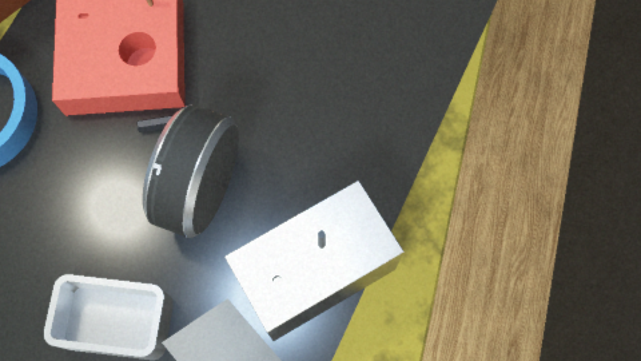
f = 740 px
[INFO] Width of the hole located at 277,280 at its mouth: 0.006m
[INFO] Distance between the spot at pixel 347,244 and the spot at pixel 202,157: 0.105m
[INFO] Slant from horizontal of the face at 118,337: 0°
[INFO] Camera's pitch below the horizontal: 72°
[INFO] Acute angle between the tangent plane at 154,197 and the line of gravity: 43°
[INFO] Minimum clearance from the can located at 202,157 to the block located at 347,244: 0.030m
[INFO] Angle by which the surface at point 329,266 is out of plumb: 90°
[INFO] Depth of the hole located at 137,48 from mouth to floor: 0.025m
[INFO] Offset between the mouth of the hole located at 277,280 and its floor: 0.008m
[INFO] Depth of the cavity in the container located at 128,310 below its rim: 0.028m
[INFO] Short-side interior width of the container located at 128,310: 0.038m
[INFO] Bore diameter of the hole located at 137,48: 0.028m
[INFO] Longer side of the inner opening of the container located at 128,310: 0.065m
